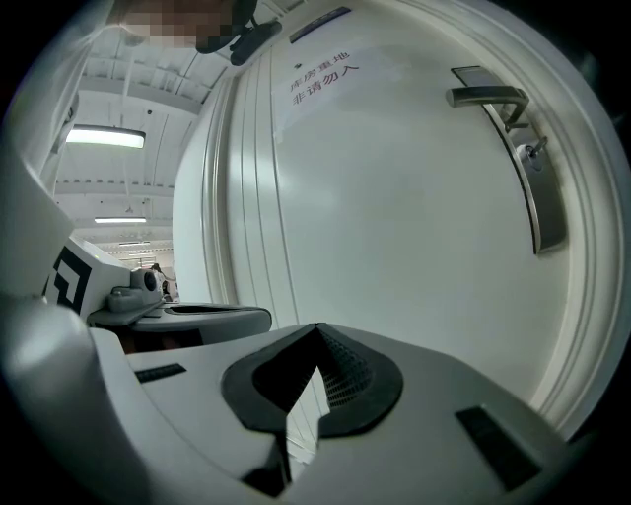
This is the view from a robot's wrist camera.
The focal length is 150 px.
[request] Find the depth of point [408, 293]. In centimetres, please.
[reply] 19.4 centimetres
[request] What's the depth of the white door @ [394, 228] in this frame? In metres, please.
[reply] 0.202 metres
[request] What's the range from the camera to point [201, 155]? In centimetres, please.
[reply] 59.5 centimetres
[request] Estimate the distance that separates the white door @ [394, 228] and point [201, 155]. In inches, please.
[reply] 38.2 inches
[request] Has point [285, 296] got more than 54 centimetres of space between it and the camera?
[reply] No
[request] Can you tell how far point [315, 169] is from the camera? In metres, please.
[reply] 0.268 metres
